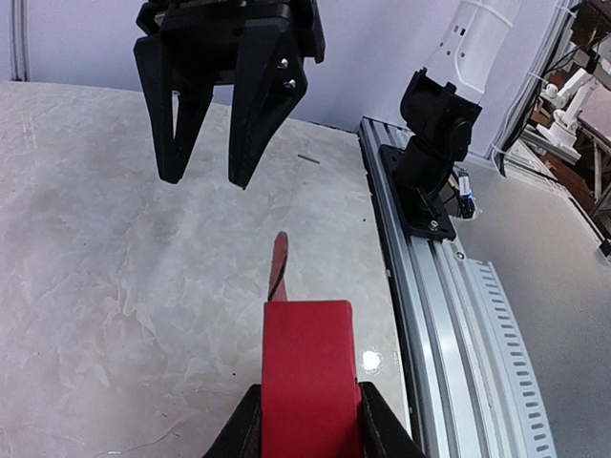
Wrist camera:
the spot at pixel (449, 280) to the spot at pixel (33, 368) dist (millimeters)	371
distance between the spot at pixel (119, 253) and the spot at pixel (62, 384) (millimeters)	119
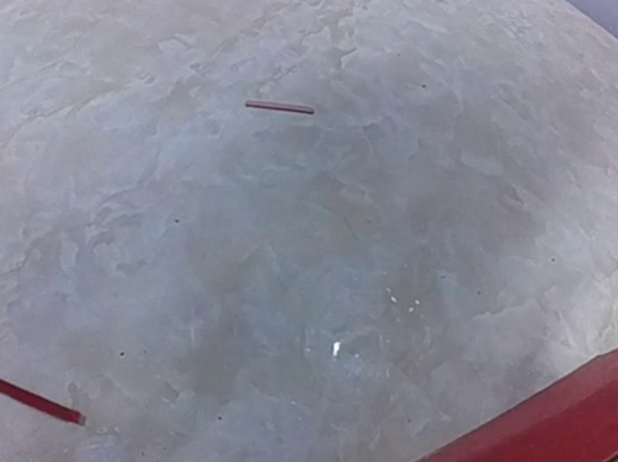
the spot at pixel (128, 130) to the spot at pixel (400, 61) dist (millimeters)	169
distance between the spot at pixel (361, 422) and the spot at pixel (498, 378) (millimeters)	62
